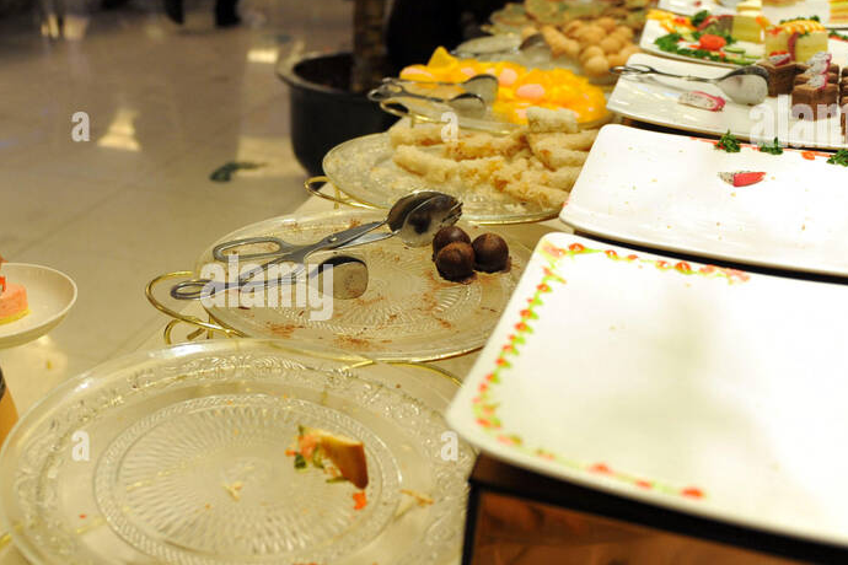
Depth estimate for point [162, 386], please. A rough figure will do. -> about 103 cm
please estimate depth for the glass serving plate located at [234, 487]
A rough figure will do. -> about 92 cm
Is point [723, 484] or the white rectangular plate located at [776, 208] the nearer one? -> point [723, 484]
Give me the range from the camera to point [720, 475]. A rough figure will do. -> about 73 cm
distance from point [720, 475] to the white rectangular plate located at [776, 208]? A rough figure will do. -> about 52 cm
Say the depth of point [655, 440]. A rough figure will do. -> about 76 cm
